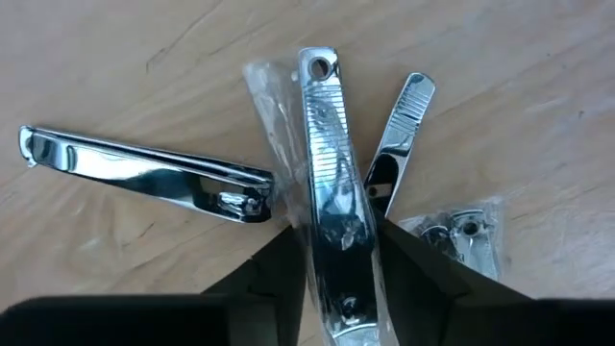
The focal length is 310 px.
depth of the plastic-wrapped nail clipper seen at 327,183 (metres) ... 0.085
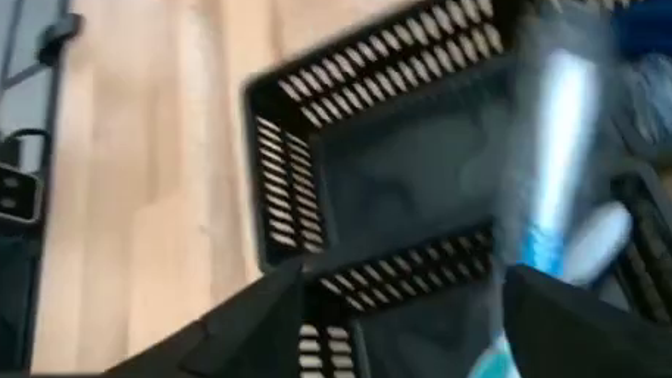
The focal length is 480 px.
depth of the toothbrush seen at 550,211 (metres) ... 0.160
